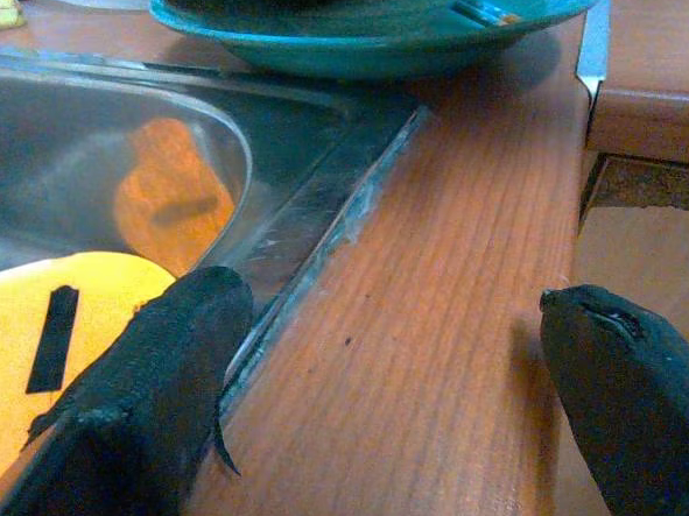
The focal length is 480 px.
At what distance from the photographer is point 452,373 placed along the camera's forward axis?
0.110 meters

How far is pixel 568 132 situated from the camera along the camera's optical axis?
19.0 cm

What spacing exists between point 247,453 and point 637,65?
267 millimetres

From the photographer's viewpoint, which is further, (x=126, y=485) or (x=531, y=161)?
(x=531, y=161)

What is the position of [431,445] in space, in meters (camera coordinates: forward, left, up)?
(0.097, -0.018, -0.039)

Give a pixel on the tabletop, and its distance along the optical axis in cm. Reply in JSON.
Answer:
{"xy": [438, 327], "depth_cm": 11.9}

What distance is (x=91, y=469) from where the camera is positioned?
57 millimetres

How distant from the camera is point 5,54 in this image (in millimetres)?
298

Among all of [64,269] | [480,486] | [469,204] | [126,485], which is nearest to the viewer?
[126,485]

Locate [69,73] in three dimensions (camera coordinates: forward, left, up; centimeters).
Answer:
(26.4, 15.5, 10.4)

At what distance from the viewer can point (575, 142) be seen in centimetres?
18.5

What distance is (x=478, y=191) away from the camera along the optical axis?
162 millimetres

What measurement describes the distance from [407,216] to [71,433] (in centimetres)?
11.6

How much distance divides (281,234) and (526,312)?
7.1 cm

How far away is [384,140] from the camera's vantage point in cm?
17.9

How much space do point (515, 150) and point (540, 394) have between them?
4.17 inches

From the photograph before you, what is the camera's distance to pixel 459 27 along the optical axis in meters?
0.262

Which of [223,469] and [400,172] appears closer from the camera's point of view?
[223,469]
